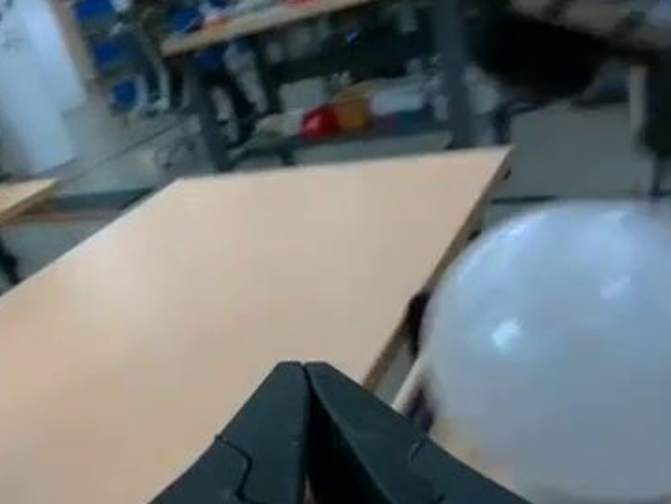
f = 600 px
Which of the spot at [302, 432] and the spot at [350, 131] is the camera farther from?
Answer: The spot at [350, 131]
Which of the spot at [432, 84] and the spot at [25, 380] is the camera farther from?
Answer: The spot at [432, 84]
Which of the spot at [460, 199] and the spot at [430, 54] is the camera farther from?
Answer: The spot at [430, 54]
How far away from the viewer does the spot at [119, 222] sit? Give it in centimetres.
Answer: Approx. 116.1 cm
How far is the spot at [350, 131] located from the spot at [302, 432]? Give it in centimetres.
Answer: Approx. 258.4 cm
